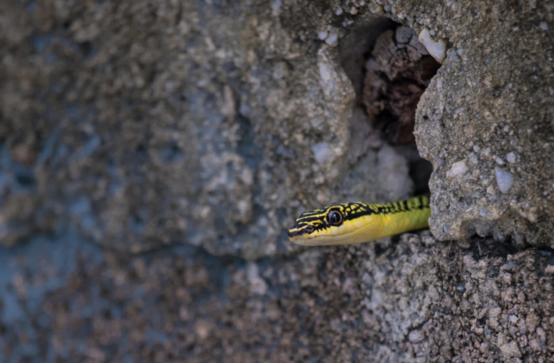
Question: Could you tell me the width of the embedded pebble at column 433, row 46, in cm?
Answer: 0.6

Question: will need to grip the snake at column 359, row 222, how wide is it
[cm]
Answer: 1.3

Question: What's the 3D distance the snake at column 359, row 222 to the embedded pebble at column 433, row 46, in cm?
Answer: 5.8

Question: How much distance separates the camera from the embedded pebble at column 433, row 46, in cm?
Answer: 22.9

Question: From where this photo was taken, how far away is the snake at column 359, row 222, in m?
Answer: 0.246

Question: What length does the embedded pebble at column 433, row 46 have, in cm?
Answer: 1.1

